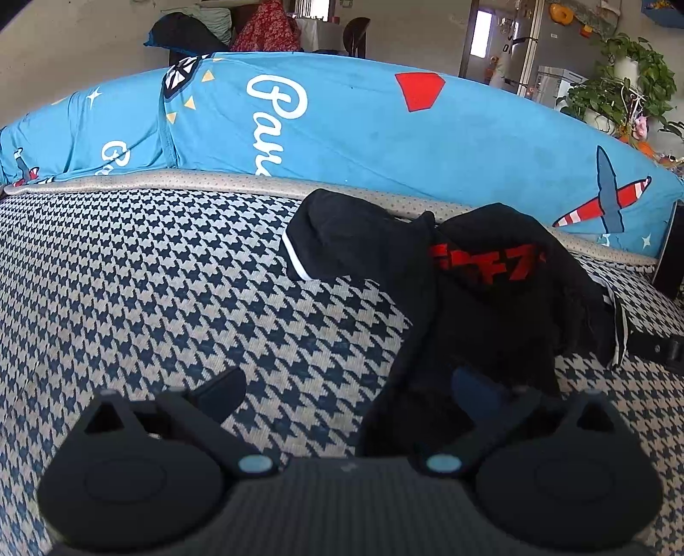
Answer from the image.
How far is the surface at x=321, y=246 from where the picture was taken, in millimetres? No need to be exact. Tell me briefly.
That's 256 millimeters.

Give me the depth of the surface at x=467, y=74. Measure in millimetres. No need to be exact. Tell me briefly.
Maybe 3213 millimeters.

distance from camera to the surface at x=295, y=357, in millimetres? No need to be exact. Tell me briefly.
228 millimeters, roughly.

